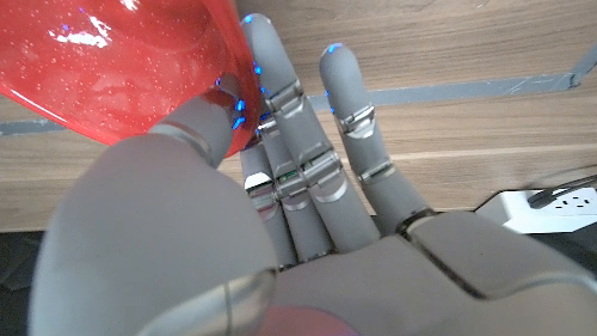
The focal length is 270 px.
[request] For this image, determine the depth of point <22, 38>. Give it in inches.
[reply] Roughly 5.4 in
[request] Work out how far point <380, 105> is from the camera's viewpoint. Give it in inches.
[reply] Roughly 11.2 in
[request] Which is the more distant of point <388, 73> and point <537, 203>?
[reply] Point <537, 203>
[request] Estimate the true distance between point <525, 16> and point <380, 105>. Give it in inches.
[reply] Roughly 4.6 in
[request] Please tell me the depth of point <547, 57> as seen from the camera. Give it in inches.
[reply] Roughly 10.0 in
